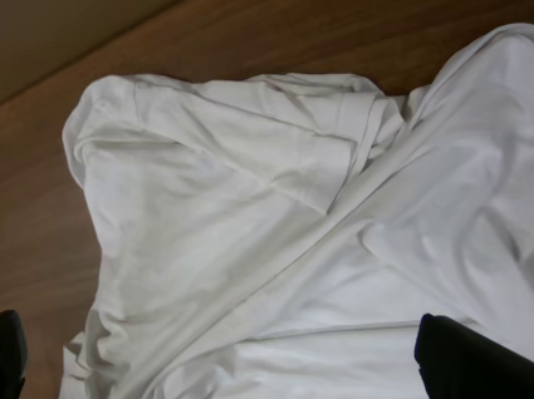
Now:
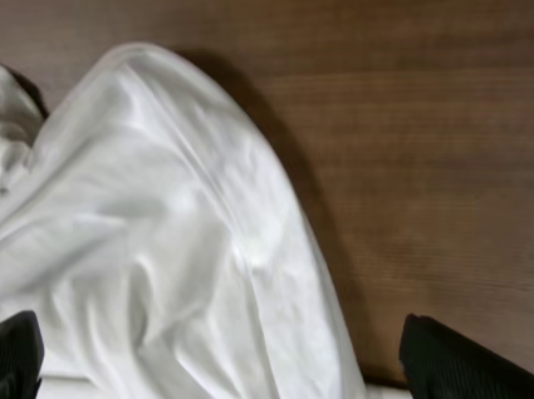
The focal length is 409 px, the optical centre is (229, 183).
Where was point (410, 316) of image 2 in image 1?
on the gripper
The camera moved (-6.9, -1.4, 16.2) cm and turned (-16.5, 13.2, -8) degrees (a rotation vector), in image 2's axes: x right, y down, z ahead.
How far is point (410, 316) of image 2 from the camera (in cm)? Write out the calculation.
Same point in image 1: it moves with the camera, so can't triangulate
Depth: about 9.2 cm
